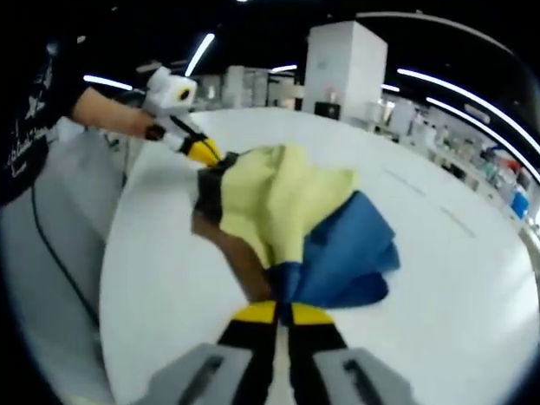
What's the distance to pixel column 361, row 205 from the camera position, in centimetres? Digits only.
18.7
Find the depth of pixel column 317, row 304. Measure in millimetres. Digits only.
121
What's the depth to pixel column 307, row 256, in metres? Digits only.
0.147
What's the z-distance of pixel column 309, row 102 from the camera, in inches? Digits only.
109.5
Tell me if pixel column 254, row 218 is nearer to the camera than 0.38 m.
Yes.
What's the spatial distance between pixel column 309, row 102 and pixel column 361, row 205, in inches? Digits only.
125.3
